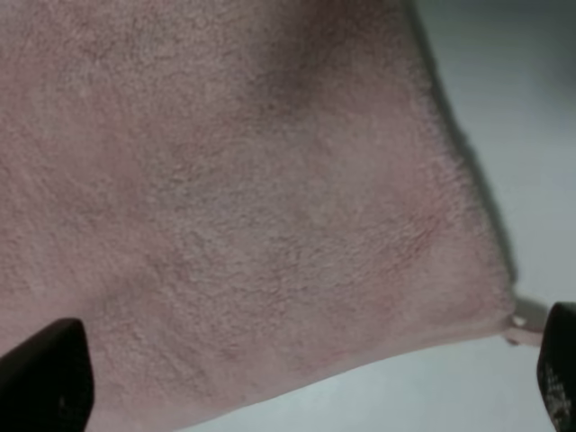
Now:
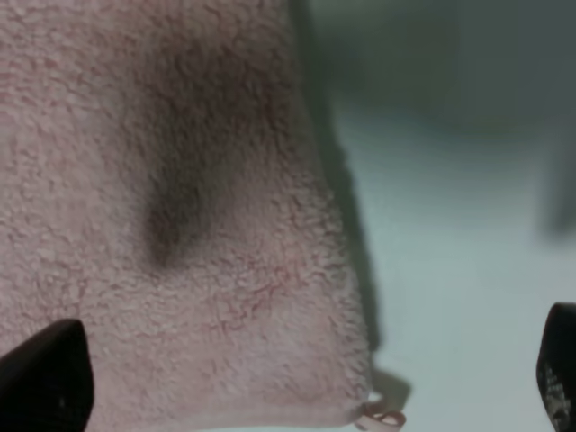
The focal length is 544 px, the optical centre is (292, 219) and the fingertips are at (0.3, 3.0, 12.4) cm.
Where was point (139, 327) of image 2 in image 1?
[336, 279]
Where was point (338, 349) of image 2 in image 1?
[484, 272]
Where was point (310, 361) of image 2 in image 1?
[464, 285]
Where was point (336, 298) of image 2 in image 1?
[476, 232]
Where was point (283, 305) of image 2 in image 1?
[438, 244]
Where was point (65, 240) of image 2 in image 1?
[284, 221]
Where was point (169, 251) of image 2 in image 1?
[351, 220]
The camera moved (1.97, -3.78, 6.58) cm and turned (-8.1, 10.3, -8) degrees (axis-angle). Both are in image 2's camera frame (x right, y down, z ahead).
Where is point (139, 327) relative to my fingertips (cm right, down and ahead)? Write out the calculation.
Same point in image 1: (336, 279)
Lens distortion: small
With the camera's turn undone = (336, 279) rotated by (8.1, -10.3, 8) degrees = (235, 201)
Shift in y = 201 − 327 = -126 px
Pixels from centre = 201 − 219 = -18 px
Depth = (focal length × move down − pixels from centre × move ahead) ÷ shift = (544 × (-3.78) − (-18) × 6.58) ÷ (-126) = (-2056.32 − (-118.44)) ÷ (-126) = -1937.88 ÷ (-126) = 15.4 cm
Right of the camera = (x − centre x) × depth ÷ focal length = (139 − 292) × 15.4 ÷ 544 = -4.3 cm
Down from the camera = (y − centre y) × depth ÷ focal length = (327 − 219) × 15.4 ÷ 544 = 3.1 cm
From the fingertips = (right, down, depth) − fingertips = (-4.3, 3.1, 15.4) − (0.3, 3.0, 12.4) = (-4.6, 0.1, 3.0) cm
If I closed now, would that point be between the fingertips? no
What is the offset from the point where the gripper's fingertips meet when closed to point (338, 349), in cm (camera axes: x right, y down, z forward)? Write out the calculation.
Same point in image 1: (484, 272)
Lens distortion: small
With the camera's turn undone = (484, 272) rotated by (8.1, -10.3, 8) degrees = (375, 213)
Shift in y = 213 − 349 = -136 px
Pixels from centre = 213 − 219 = -6 px
Depth = (focal length × move down − pixels from centre × move ahead) ÷ shift = (544 × (-3.78) − (-6) × 6.58) ÷ (-136) = (-2056.32 − (-39.48)) ÷ (-136) = -2016.84 ÷ (-136) = 14.8 cm
Right of the camera = (x − centre x) × depth ÷ focal length = (338 − 292) × 14.8 ÷ 544 = 1.3 cm
Down from the camera = (y − centre y) × depth ÷ focal length = (349 − 219) × 14.8 ÷ 544 = 3.5 cm
From the fingertips = (right, down, depth) − fingertips = (1.3, 3.5, 14.8) − (0.3, 3.0, 12.4) = (1.0, 0.5, 2.4) cm
If I closed now, would that point be between the fingertips? no
